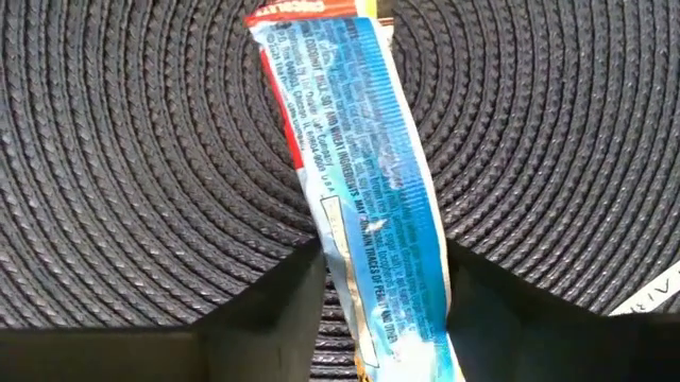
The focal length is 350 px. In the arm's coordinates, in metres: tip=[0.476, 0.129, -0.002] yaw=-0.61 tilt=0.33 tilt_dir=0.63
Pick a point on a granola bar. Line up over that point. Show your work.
Granola bar: pixel (366, 202)
Going straight down, the gripper lands at: (378, 250)
Offset right in the picture ≈ -0.008 m
Offset up in the picture ≈ 0.016 m
Picture right, in the arm's axes = (cos(yaw), sin(yaw)) = (cos(-0.61), sin(-0.61)) = (0.820, -0.573)
Picture up, in the arm's axes = (-sin(yaw), cos(yaw)) = (0.573, 0.820)
Move = offset right · picture right + offset up · picture up = -0.008 · (0.820, -0.573) + 0.016 · (0.573, 0.820) = (0.003, 0.018) m
New position = tip + move = (0.476, 0.129) + (0.003, 0.018) = (0.479, 0.147) m
Distance to move = √(0.003² + 0.018²) = 0.018 m
Lined up to begin with (within 0.02 m)? 0.018 < 0.02, so yes
